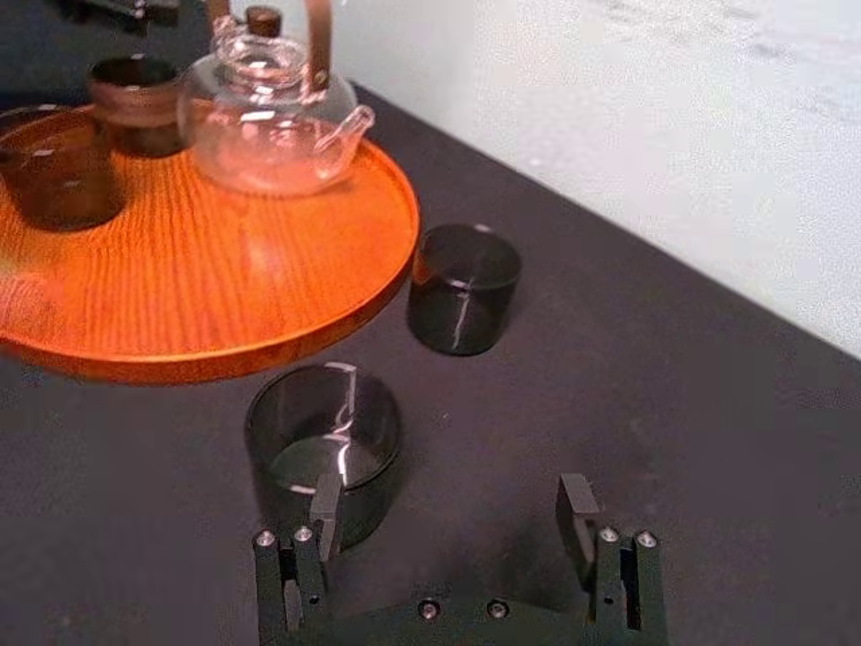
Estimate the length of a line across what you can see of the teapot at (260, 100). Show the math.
Physical size ≈ 13.3 cm
Endpoints: (177, 108), (354, 93)
Apparent size = sqrt((354 - 177)^2 + (108 - 93)^2) = 178 px
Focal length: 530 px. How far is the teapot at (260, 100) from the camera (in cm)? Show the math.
Depth = focal length * physical size / apparent size = 530 * 13.3 / 178 = 39.6 cm
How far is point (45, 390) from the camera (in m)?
0.271
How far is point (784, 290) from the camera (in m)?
0.423
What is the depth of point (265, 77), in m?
0.378
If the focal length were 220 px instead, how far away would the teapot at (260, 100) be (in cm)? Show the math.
Depth = focal length * physical size / apparent size = 220 * 13.3 / 178 = 16.4 cm
